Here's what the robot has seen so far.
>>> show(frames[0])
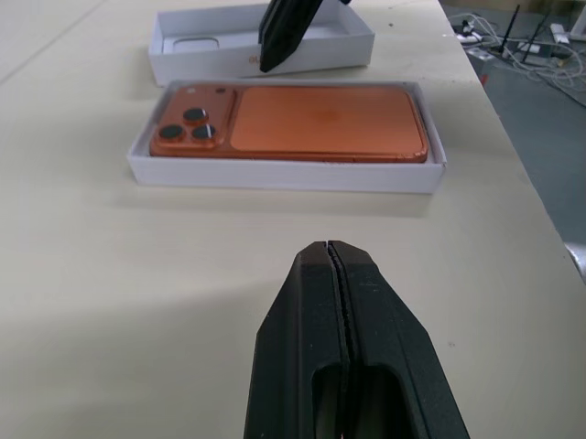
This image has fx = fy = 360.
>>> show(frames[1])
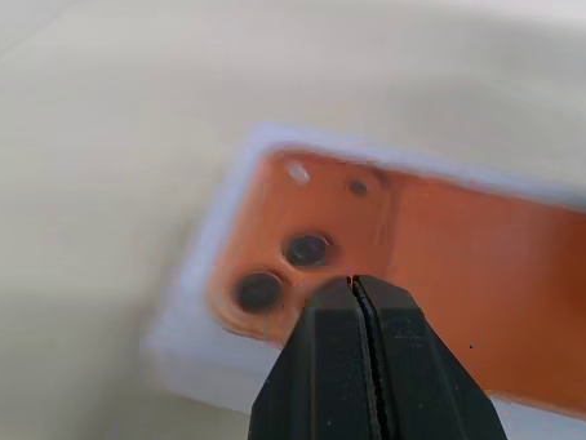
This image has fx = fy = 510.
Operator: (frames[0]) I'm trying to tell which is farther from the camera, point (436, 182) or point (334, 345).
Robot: point (436, 182)
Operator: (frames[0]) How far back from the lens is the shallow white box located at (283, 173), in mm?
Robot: 198
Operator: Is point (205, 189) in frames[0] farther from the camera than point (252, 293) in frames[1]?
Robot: Yes
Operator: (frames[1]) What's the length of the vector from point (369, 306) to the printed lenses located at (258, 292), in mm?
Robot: 51
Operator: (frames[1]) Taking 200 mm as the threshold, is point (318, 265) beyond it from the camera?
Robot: No
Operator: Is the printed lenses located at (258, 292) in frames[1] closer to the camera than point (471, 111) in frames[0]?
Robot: Yes
